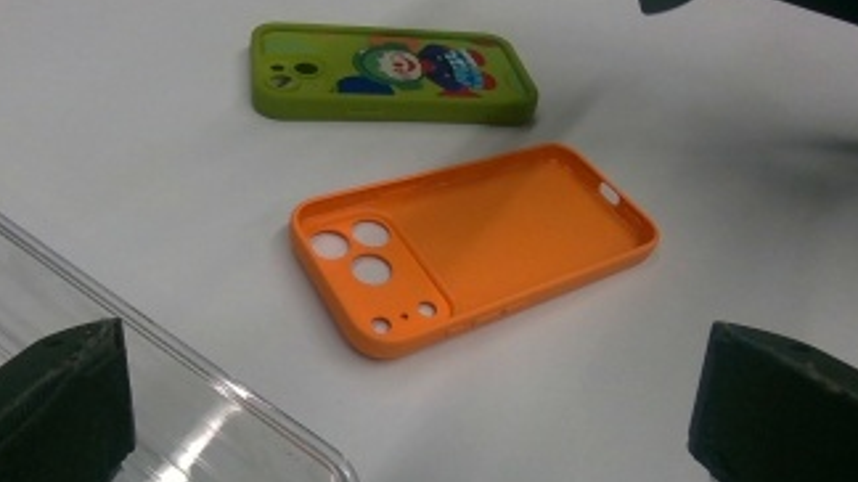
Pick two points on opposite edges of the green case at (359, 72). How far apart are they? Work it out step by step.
Real span ~ 15.0 cm
Edge pixels: (251, 69), (527, 78)
Apparent span = sqrt((527 - 251)**2 + (78 - 69)**2) = 276 px
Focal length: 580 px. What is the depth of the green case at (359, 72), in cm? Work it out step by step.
Depth = focal length * real span / apparent span = 580 * 15.0 / 276 = 31.5 cm
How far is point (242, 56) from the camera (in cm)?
31.7
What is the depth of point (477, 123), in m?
0.30
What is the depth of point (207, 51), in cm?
31.7
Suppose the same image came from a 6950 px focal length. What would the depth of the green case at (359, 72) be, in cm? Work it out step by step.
Depth = focal length * real span / apparent span = 6950 * 15.0 / 276 = 377.7 cm
